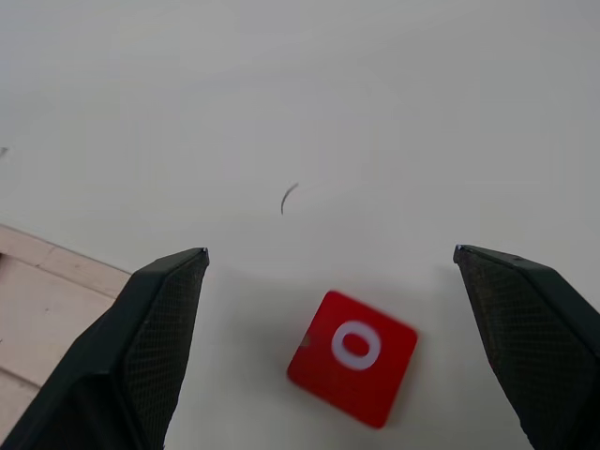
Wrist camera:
**What distance separates point [323, 349] from the camera in centimeters?**
11.1 centimetres.

**How far does the camera sit from point [327, 292] in centimeters?**
12.3 centimetres.

**Need to know the nearer one: point [63, 317] or point [509, 266].**
Point [509, 266].

**Figure out whether point [350, 342] or point [184, 268] is nearer the camera.**
Point [184, 268].

**Let me know the depth of point [392, 313]. [centimeters]**
11.8 centimetres.

**Estimate, in the real 3D scene, the distance from point [509, 266] to point [63, 317]. [centimeters]**
13.8 centimetres.

**How far is point [327, 292] to point [392, 313] in centimeters?**
2.2 centimetres.

